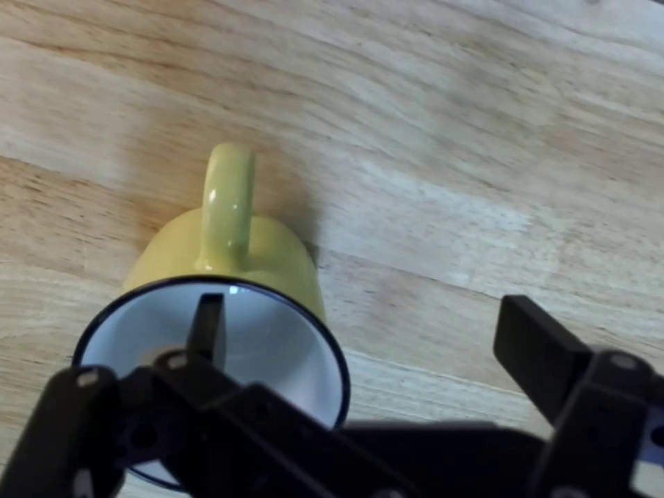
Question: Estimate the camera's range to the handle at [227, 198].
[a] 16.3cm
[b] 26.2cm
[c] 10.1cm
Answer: a

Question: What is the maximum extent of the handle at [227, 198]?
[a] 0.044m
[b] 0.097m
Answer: a

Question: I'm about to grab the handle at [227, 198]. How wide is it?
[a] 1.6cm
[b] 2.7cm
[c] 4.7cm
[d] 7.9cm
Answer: a

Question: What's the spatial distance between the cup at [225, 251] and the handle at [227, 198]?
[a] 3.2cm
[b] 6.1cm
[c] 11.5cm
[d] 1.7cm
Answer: d

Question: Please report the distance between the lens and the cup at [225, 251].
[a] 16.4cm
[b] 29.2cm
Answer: a

